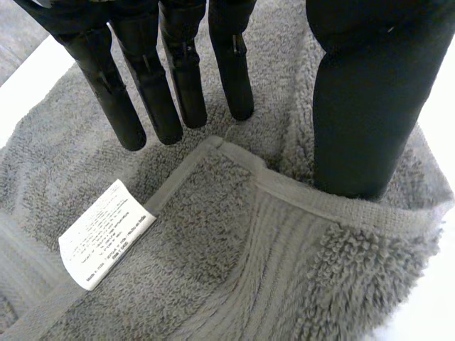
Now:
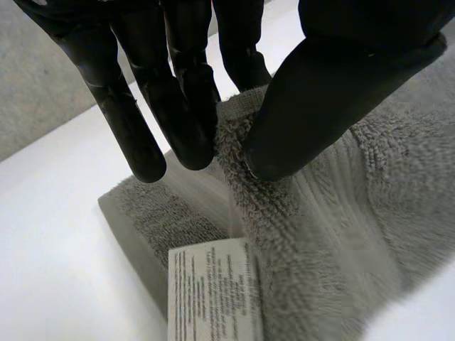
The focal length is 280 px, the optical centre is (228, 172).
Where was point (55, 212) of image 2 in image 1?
out of view
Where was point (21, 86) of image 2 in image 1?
out of view
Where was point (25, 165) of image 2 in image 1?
out of view
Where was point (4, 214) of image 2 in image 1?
out of view
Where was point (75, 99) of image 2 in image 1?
out of view
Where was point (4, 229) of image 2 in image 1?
out of view
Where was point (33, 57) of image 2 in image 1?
out of view
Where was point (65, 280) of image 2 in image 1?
out of view
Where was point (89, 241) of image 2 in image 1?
out of view
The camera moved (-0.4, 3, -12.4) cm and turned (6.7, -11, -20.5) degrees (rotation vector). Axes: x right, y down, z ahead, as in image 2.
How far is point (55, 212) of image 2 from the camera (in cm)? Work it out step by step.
Same point in image 1: out of view, so can't triangulate
Estimated depth ≈ 35.3 cm
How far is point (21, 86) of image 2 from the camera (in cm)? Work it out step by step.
Same point in image 1: out of view, so can't triangulate
Estimated depth ≈ 53.8 cm
